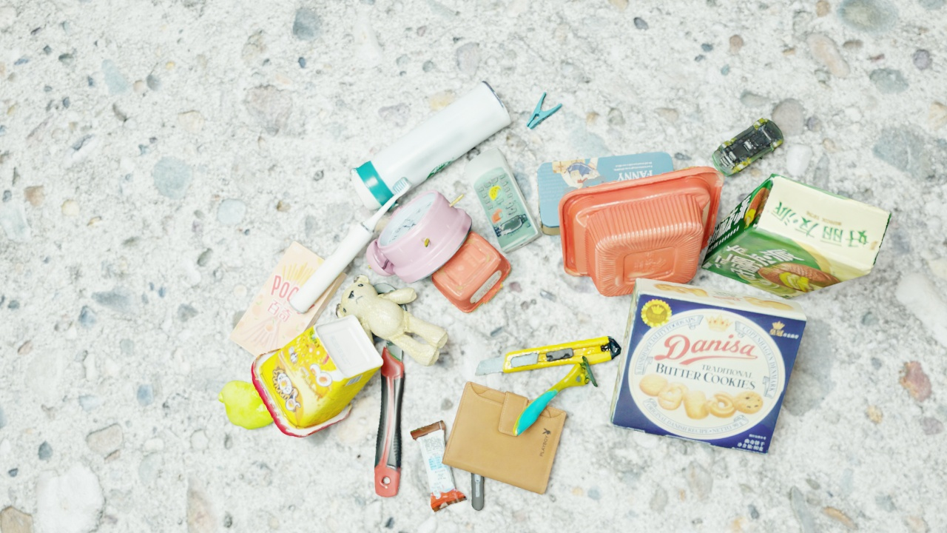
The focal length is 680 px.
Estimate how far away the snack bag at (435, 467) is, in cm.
84.8
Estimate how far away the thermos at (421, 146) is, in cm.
90.2
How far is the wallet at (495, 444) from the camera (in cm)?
83.4
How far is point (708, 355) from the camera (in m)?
0.76
